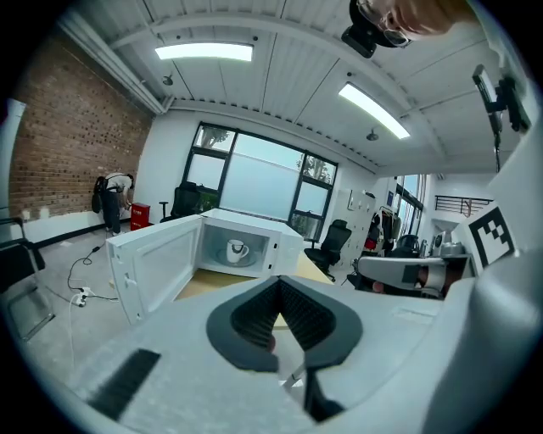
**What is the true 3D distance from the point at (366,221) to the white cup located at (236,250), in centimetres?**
About 318.4 centimetres

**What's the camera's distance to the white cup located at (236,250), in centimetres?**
About 55.3 centimetres

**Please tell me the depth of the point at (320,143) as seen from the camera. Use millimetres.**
About 2624 millimetres

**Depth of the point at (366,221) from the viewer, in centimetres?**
About 267.0 centimetres

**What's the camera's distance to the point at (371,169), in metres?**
About 2.955 metres

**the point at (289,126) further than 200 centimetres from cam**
Yes

